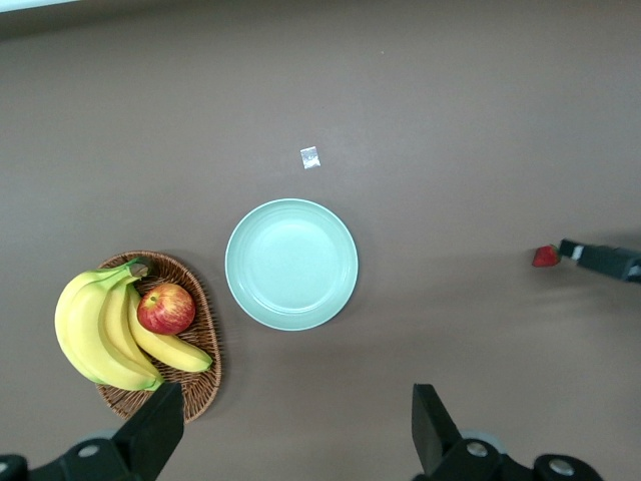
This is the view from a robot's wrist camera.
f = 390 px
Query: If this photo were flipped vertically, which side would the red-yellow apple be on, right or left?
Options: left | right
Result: left
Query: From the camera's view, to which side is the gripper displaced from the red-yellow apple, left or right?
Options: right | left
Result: right
